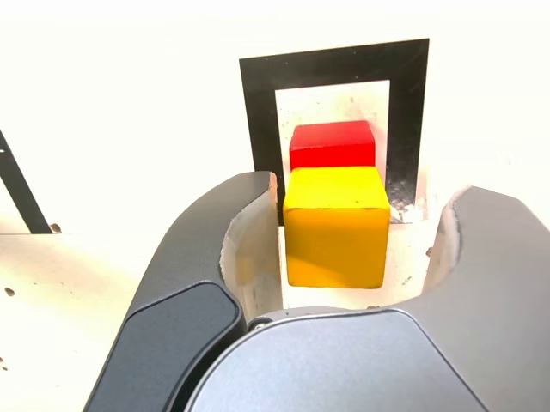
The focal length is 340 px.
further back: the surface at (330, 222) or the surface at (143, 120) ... surface at (143, 120)
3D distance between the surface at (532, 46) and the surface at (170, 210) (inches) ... 9
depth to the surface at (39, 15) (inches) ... 7
